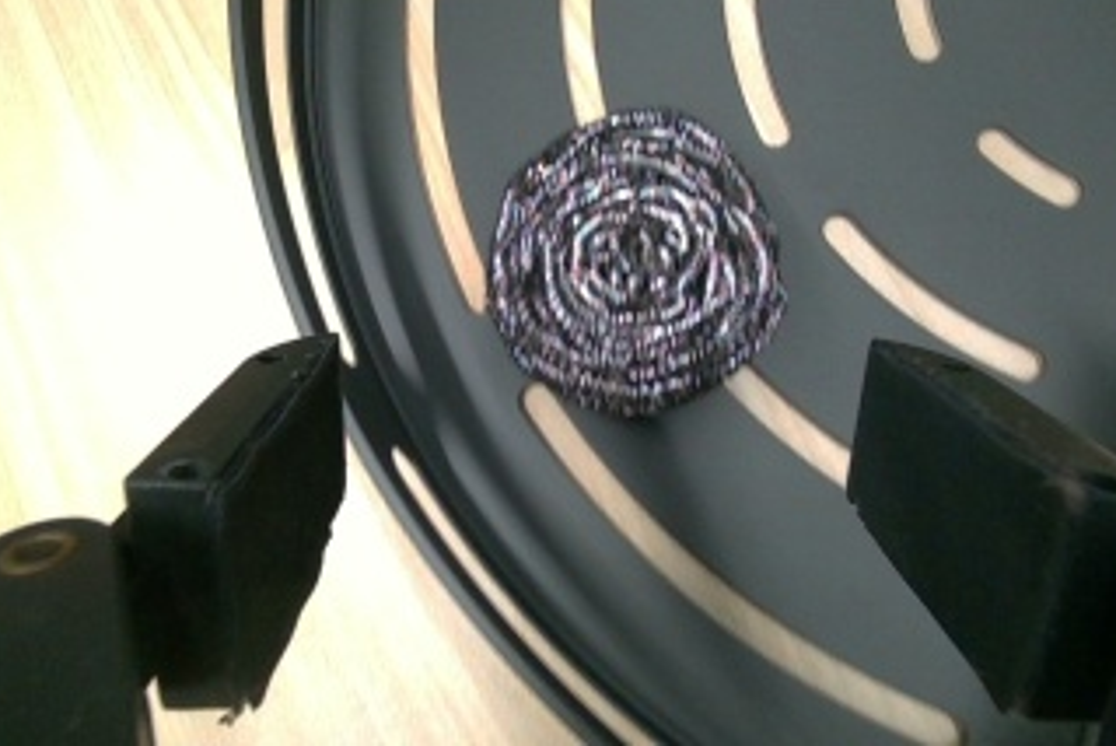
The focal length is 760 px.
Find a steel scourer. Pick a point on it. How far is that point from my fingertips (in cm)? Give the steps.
Where the fingertips would meet: pixel (583, 383), depth ≈ 11.2 cm
Steel scourer: pixel (641, 267), depth ≈ 14.0 cm
Ahead = object depth − fingertip depth = 14.0 − 11.2 = 2.8 cm
Right of the fingertips ≈ 1.3 cm
Down from the fingertips ≈ -1.9 cm
Straight-line distance = √(ahead² + right² + down²) = √(2.8² + 1.3² + (-1.9)²) = 3.6 cm
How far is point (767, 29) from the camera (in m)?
0.182
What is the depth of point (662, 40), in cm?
18.4
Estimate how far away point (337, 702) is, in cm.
17.6
